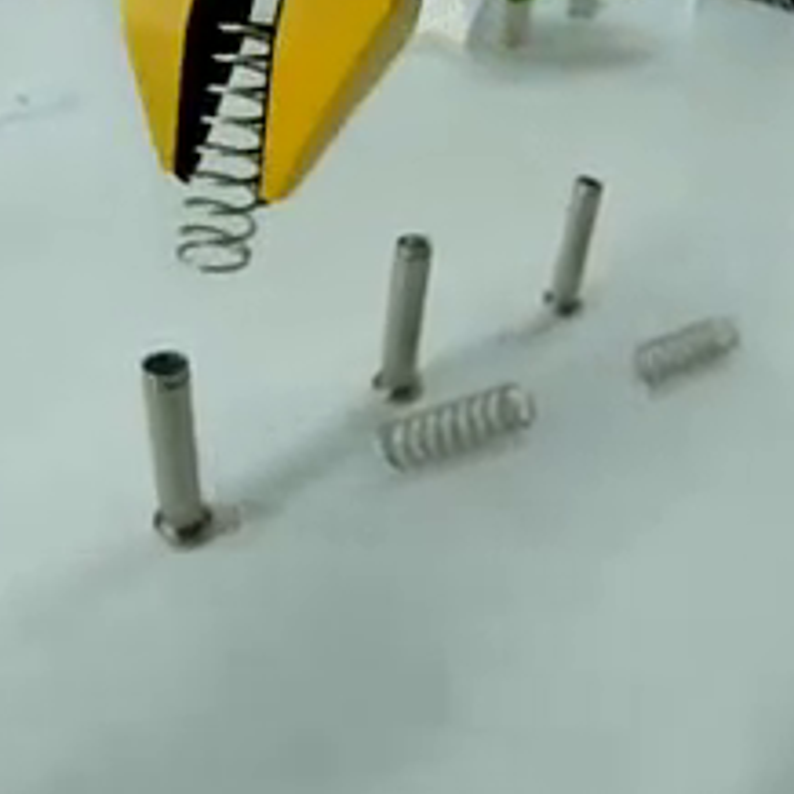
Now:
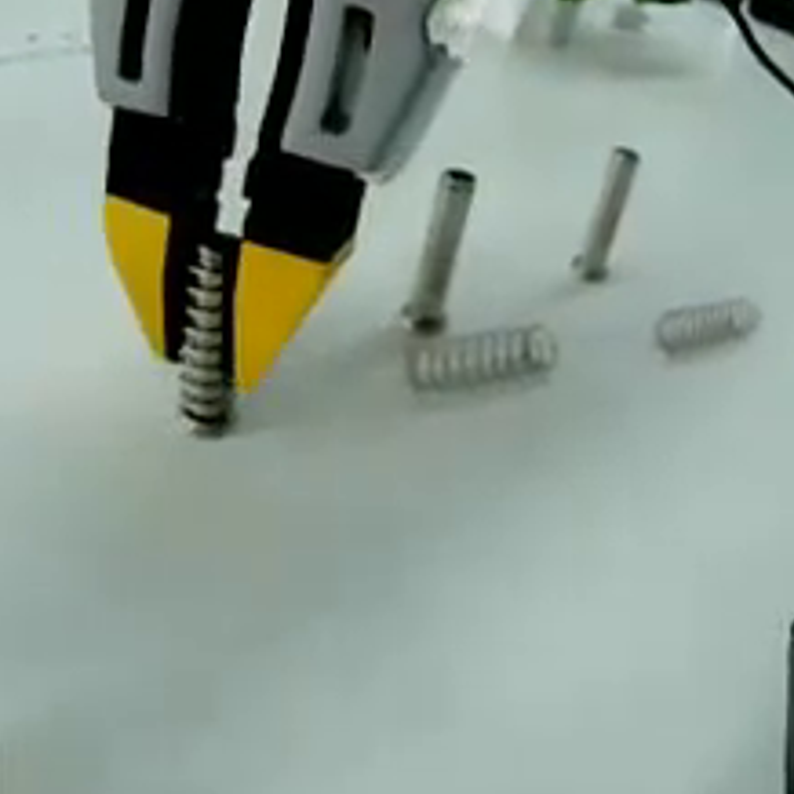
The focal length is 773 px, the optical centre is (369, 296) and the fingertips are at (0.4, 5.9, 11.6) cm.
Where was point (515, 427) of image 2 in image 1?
[496, 493]
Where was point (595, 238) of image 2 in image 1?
[564, 273]
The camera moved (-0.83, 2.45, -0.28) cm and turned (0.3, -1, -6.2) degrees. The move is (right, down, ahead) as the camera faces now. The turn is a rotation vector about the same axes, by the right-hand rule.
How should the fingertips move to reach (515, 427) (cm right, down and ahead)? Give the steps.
Same point in image 1: (496, 493)
Lens distortion: small
With the camera's turn undone = (496, 493) rotated by (-0.3, 1, 6.2) degrees = (488, 511)
Shift in y = 511 - 427 = 84 px
Pixels from centre = 511 - 296 = 215 px
Depth = (focal length * move down - pixels from centre * move ahead) / shift = (773 * 2.45 - 215 * (-0.28)) / 84 = (1893.85 - (-60.2)) / 84 = 1954.05 / 84 = 23.3 cm
Right of the camera = (x - centre x) * depth / focal length = (515 - 369) * 23.3 / 773 = 4.4 cm
Down from the camera = (y - centre y) * depth / focal length = (427 - 296) * 23.3 / 773 = 3.9 cm
Offset = (right, down, depth) - fingertips = (4.4, 3.9, 23.3) - (0.4, 5.9, 11.6) = (4.0, -2.0, 11.7) cm
Would closing now pinch that exact spot? no
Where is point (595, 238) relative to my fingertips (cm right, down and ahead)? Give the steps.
Same point in image 1: (564, 273)
Lens distortion: small
With the camera's turn undone = (564, 273) rotated by (-0.3, 1, 6.2) degrees = (580, 299)
Shift in y = 299 - 238 = 61 px
Pixels from centre = 299 - 296 = 3 px
Depth = (focal length * move down - pixels from centre * move ahead) / shift = (773 * 2.45 - 3 * (-0.28)) / 61 = (1893.85 - (-0.84)) / 61 = 1894.69 / 61 = 31.1 cm
Right of the camera ≈ 9.3 cm
Down from the camera ≈ -2.4 cm
Offset = (right, down, depth) - fingertips = (9.3, -2.4, 31.1) - (0.4, 5.9, 11.6) = (8.9, -8.3, 19.5) cm
Would closing now pinch that exact spot? no
